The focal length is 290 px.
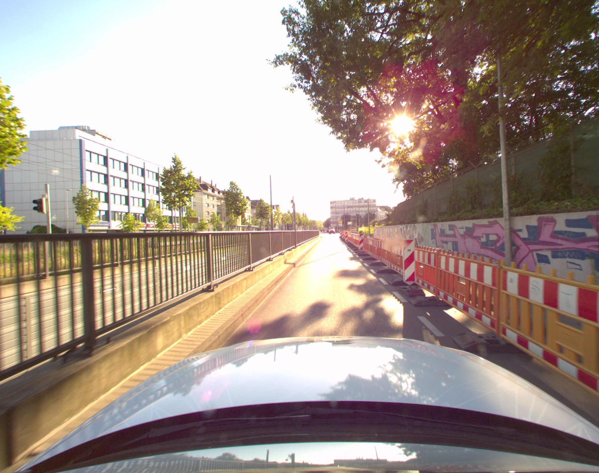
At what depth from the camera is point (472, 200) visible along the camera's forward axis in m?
12.2

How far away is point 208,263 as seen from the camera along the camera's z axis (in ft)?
16.5

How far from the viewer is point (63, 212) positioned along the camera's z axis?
2014 inches

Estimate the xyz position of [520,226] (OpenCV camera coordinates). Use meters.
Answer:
(5.60, -0.25, 6.71)

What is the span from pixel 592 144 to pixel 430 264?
204 inches

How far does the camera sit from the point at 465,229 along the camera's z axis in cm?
970

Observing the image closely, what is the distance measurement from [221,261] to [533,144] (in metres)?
9.83

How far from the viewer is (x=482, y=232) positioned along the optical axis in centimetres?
856

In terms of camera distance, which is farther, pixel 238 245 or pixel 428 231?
pixel 428 231

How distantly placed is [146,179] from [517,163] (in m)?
71.8

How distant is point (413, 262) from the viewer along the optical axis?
6850mm

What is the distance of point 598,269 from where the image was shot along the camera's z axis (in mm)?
4711

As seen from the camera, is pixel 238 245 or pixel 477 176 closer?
pixel 238 245

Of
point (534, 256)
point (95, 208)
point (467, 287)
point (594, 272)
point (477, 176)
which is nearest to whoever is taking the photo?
point (467, 287)

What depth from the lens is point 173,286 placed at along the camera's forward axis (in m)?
4.00

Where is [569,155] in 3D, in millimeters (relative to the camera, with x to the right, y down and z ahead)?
(7284, -2160, 6973)

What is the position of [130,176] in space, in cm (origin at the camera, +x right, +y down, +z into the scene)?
(-3444, -1227, 6213)

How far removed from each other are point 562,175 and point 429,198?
10.9m

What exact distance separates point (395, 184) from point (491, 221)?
142 feet

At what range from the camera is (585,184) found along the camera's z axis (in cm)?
651

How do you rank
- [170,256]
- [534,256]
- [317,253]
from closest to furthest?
[170,256], [534,256], [317,253]

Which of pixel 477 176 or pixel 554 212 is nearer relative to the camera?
pixel 554 212

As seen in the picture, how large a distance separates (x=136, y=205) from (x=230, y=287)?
67.6 meters
